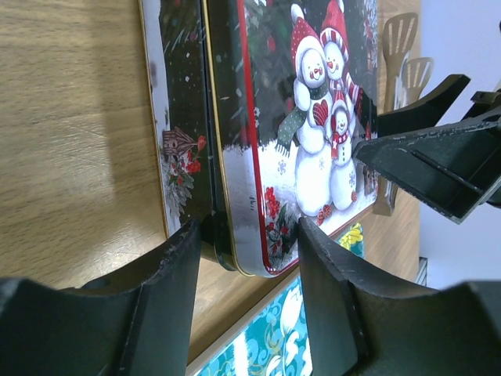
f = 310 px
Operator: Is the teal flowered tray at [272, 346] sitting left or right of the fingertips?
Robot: Right.
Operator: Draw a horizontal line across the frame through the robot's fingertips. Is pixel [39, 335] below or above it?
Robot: Below.
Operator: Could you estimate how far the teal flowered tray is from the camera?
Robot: About 25.5cm.
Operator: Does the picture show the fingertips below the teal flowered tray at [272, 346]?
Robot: No.
